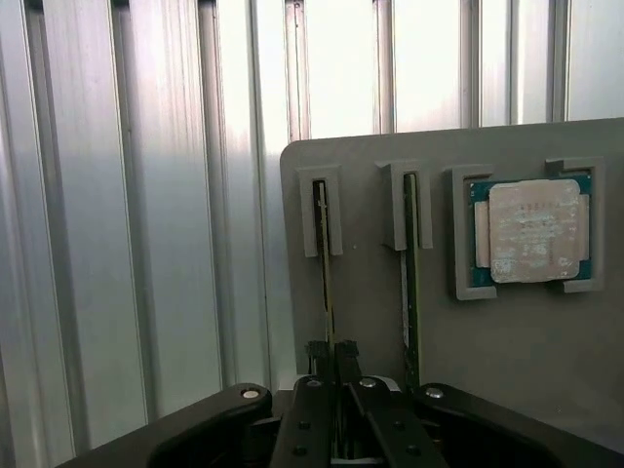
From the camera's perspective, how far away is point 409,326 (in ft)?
0.543

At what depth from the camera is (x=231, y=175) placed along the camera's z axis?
183mm

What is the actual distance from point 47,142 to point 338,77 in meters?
0.143

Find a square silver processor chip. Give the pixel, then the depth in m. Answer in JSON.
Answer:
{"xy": [529, 231], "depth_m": 0.160}

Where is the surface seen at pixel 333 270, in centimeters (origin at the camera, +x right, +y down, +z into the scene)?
(1.1, 1.4, 17.6)

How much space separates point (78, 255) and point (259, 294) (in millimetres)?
91

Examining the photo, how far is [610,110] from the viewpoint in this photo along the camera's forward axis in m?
0.176

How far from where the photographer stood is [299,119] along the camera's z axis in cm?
17.9

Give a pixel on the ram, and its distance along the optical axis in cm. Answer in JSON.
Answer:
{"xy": [325, 253], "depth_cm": 15.5}

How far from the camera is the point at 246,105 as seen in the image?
7.07 inches

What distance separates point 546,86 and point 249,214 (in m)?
0.152

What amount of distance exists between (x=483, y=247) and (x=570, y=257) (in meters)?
0.038

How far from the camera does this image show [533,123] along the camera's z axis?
0.177 m

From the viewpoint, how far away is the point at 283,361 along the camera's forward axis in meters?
0.190

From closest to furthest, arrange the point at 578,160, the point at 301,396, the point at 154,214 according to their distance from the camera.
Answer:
the point at 301,396 → the point at 578,160 → the point at 154,214

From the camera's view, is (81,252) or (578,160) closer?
(578,160)

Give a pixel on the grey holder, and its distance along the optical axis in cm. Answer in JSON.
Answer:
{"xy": [370, 293], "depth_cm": 17.6}

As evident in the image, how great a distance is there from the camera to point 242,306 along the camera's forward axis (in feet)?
0.618

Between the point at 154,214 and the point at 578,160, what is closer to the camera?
the point at 578,160

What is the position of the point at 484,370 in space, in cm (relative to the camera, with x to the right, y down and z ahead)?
(8.2, 6.2, 18.0)
